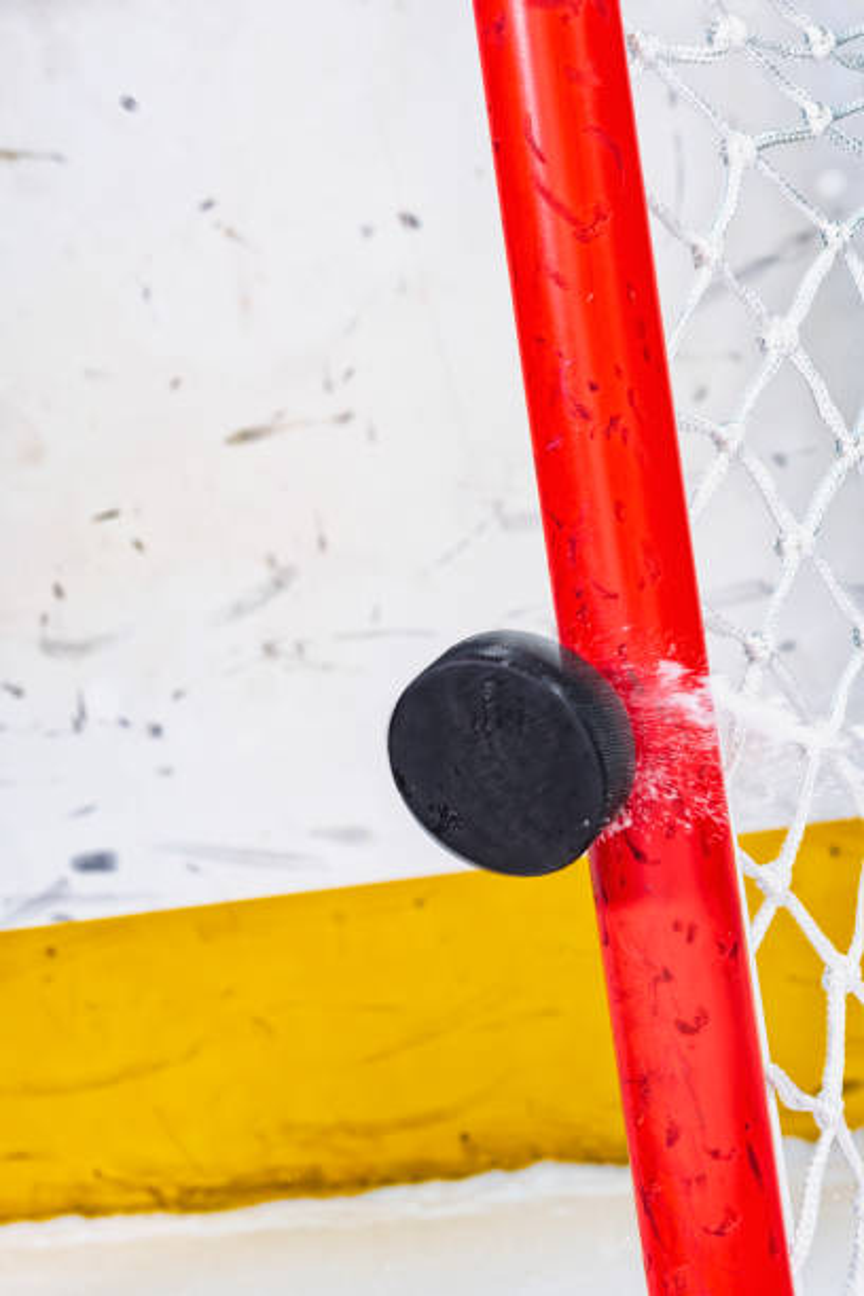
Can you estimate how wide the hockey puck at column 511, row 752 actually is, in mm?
approximately 75 mm
